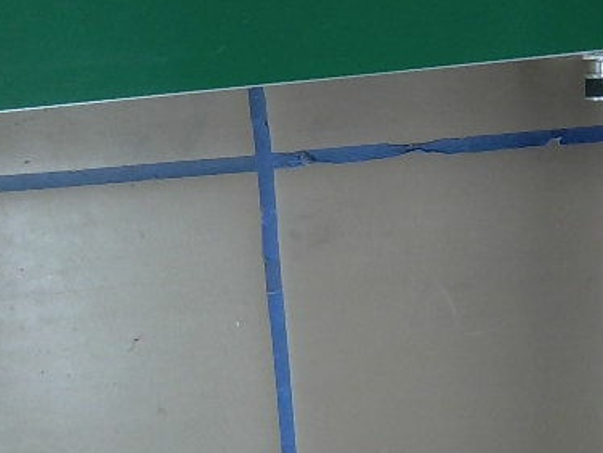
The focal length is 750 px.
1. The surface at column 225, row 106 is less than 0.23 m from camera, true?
No.
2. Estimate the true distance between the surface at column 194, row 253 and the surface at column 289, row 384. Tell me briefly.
Best guess: 0.108 m.
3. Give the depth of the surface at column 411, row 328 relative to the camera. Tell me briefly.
0.485 m or so.
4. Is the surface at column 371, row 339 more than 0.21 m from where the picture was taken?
Yes.
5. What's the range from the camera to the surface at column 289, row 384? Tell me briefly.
Depth: 0.493 m.
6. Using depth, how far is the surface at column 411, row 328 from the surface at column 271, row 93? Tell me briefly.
It comes to 0.175 m.
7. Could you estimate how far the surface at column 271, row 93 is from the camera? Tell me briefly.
About 0.451 m.
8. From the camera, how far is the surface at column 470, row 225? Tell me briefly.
I'd estimate 0.470 m.
